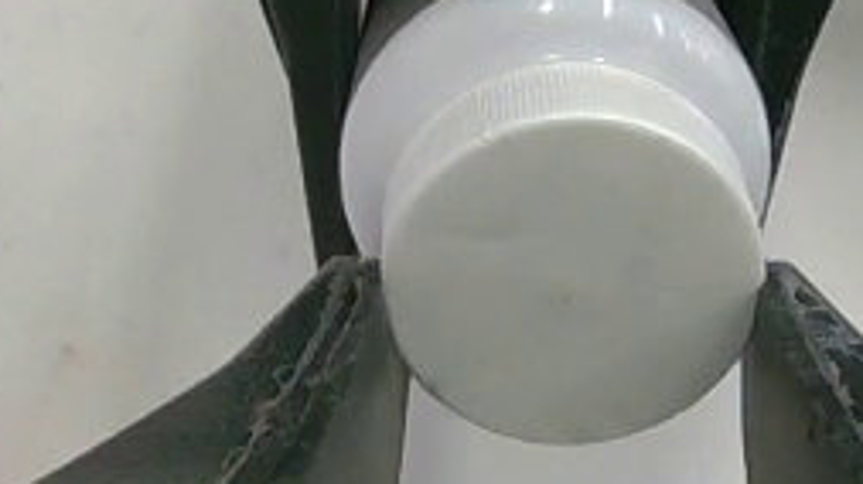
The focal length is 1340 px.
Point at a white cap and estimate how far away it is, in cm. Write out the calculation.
Pixel: (571, 257)
Edges: (573, 63), (573, 441)
Apparent span = 441 - 63 = 378 px
True span ≈ 3.9 cm
Distance = focal length * true span / apparent span = 1340 * 3.9 / 378 = 13.8 cm
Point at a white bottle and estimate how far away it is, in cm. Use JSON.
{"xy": [557, 155], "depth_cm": 12.8}
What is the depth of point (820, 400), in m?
0.10
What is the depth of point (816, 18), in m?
0.18
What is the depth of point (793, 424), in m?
0.10
